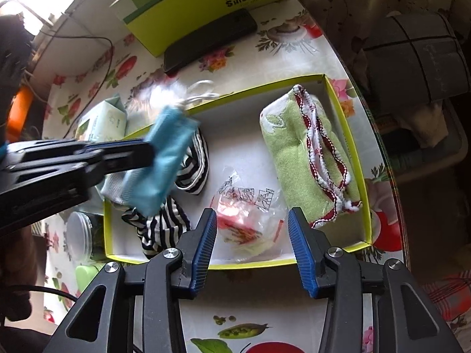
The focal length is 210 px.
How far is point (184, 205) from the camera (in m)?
0.20
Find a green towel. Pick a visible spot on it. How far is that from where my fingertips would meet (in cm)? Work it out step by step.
Where the fingertips would meet: at (252, 217), depth ≈ 12.9 cm
Green towel: at (313, 169), depth ≈ 13.3 cm
Ahead = object depth - fingertip depth = 13.3 - 12.9 = 0.4 cm
Right of the fingertips ≈ 4.1 cm
Down from the fingertips ≈ -3.1 cm
Distance = √(ahead² + right² + down²) = √(0.4² + 4.1² + (-3.1)²) = 5.2 cm
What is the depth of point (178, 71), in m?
0.29
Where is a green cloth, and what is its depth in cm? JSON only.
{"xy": [283, 130], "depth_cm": 16.6}
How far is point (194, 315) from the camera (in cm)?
17.2
